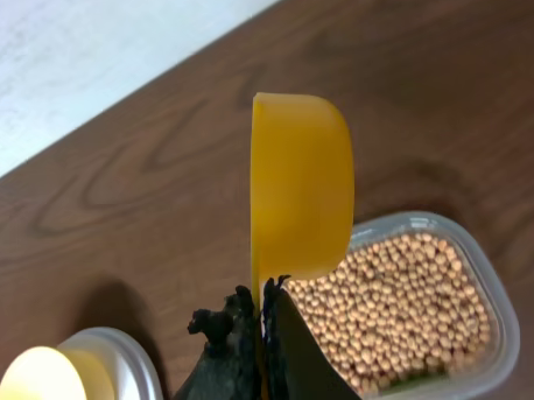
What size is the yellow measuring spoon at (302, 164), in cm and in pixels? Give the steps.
Physical size ≈ 5.3 cm
Edge pixels: (302, 96), (302, 278)
Size in the image = 278 − 96 = 182 px
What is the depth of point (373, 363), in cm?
26.3
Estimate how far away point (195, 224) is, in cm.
40.5
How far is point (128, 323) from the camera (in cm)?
41.2
